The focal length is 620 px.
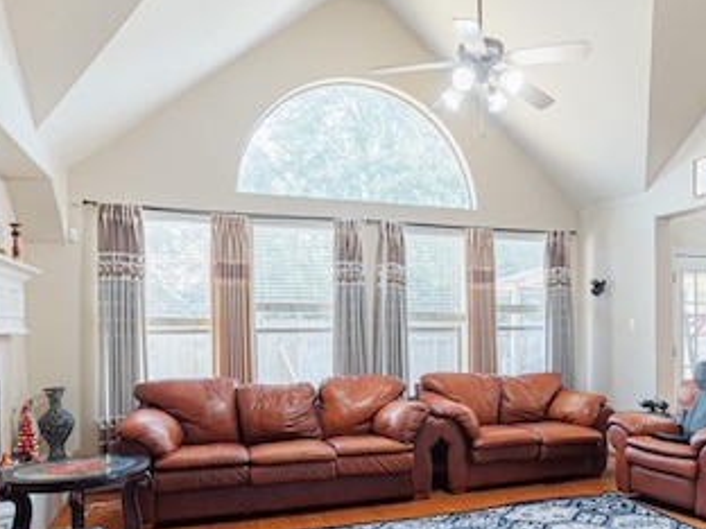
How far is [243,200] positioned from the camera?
228 inches

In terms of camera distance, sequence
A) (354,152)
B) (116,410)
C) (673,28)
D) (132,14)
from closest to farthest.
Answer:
(132,14) < (673,28) < (116,410) < (354,152)

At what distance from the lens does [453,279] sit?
6182mm

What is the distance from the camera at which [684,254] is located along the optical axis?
6403 mm

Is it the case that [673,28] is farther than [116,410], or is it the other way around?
[116,410]

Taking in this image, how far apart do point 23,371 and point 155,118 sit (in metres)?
2.25

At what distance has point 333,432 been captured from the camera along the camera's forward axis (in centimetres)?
498

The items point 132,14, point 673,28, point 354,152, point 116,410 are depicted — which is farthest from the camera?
point 354,152

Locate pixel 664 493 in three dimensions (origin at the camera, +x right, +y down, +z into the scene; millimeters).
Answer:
(2199, 1617, 3965)

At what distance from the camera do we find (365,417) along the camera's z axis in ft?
16.5

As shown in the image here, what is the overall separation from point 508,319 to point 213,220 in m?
2.98

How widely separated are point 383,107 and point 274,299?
84.2 inches

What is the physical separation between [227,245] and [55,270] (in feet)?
4.22

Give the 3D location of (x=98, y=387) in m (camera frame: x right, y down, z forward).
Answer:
(-1.97, 1.01, 5.25)

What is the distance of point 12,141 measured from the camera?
12.8 feet

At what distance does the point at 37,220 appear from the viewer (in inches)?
200

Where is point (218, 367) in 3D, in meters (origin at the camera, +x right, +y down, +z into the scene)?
(-1.10, 0.90, 5.48)

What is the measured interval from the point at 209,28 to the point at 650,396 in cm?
464

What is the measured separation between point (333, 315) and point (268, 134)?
1.72m

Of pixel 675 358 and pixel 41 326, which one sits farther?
pixel 675 358

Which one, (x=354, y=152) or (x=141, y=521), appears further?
(x=354, y=152)

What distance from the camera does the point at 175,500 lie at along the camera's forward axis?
4.21 metres

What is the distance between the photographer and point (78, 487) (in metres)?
3.32
